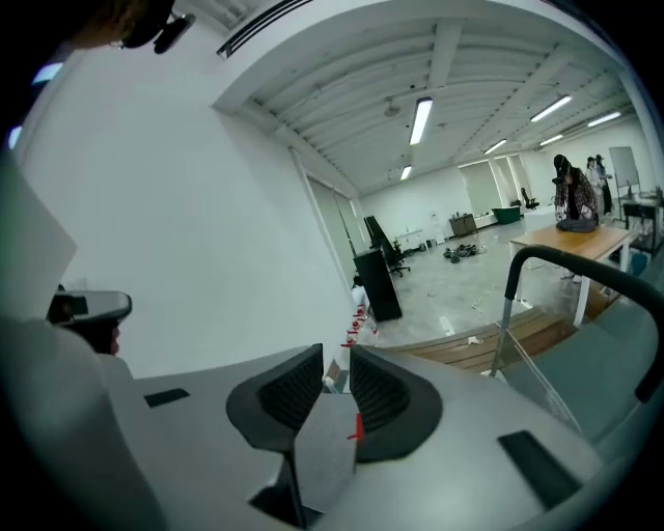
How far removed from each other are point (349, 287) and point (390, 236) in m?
3.971

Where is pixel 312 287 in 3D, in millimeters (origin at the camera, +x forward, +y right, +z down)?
(1336, -201, 182)

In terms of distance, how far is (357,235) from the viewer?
4.356 meters

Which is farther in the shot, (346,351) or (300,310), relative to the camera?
(346,351)

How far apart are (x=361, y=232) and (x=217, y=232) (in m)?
4.614

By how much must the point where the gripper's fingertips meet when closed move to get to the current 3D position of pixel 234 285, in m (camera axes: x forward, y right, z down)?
(0.599, -0.503, 0.042)

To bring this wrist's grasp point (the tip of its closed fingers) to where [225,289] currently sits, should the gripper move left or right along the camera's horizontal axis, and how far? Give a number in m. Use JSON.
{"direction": "left", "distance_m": 0.521}

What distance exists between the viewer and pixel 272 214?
43.97 inches

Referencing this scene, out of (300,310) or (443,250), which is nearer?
(300,310)

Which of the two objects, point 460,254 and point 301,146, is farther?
point 460,254

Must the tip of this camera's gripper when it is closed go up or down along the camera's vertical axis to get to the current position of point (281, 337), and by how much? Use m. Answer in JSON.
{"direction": "down", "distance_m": 0.375}

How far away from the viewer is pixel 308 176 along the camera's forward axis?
2.319m

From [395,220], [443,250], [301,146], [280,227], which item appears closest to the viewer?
[280,227]

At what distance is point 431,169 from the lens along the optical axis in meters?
4.334

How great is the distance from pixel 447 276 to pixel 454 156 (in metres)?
4.178

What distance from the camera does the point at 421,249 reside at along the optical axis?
5.112 m

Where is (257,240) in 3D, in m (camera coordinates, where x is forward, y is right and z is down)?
(0.924, -0.497, -0.170)

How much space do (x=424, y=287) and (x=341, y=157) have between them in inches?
116.73

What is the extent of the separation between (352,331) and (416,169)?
212.21 inches

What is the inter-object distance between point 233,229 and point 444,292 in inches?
112.88

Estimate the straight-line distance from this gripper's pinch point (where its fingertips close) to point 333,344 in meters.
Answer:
1.399

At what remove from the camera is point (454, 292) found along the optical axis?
211.9cm

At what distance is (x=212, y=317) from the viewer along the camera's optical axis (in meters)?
0.553

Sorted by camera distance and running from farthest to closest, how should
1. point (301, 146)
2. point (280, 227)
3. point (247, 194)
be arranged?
point (301, 146) > point (280, 227) > point (247, 194)

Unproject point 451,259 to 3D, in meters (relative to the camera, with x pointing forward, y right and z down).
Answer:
(3.201, 2.737, -0.168)

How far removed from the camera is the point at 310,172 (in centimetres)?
227.1

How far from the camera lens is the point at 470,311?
1592 millimetres
